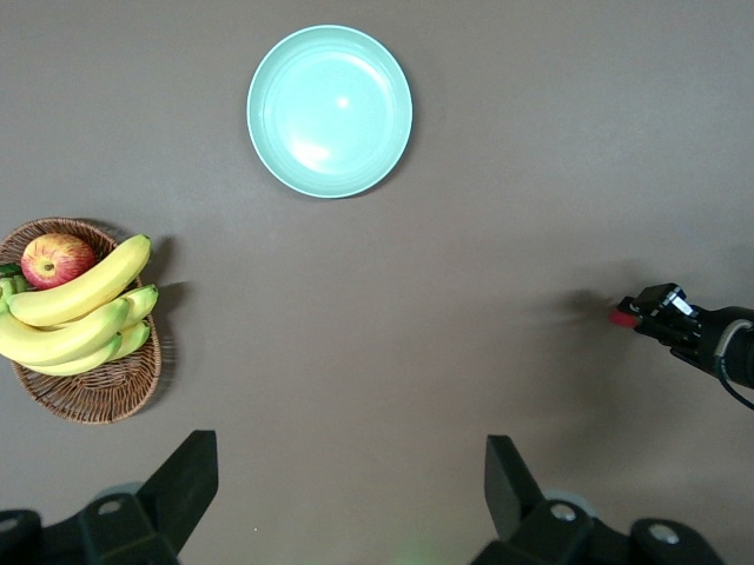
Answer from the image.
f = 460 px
1. Set the gripper width for the plate: how wide is it?
(1) 20 cm
(2) 12 cm
1
2. I'd like the distance from the camera to the plate.
(1) 56 cm
(2) 241 cm
(3) 27 cm
(4) 116 cm
1
